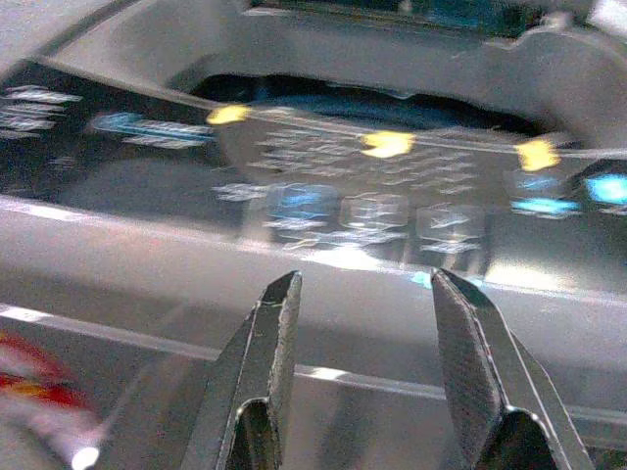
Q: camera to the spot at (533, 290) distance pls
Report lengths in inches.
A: 5.6in
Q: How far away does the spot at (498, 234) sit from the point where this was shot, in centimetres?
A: 16.2cm
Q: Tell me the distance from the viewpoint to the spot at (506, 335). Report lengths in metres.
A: 0.077m
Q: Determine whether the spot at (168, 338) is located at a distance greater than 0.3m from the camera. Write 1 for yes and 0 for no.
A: 0
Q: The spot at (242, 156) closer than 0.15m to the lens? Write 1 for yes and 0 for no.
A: 0
